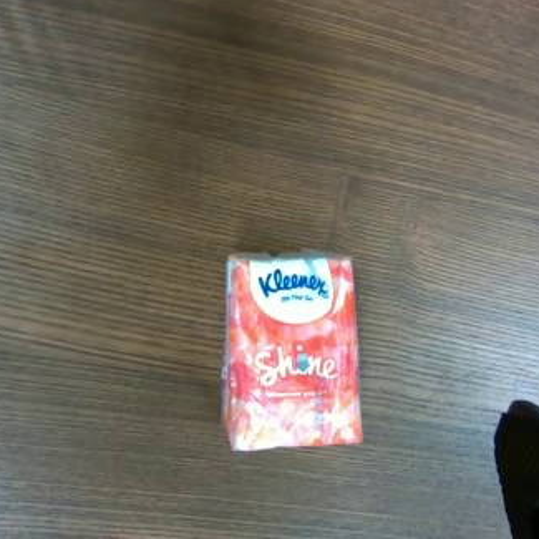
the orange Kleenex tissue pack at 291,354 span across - 2 in
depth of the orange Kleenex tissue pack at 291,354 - 8 in
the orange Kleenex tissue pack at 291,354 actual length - 3 in
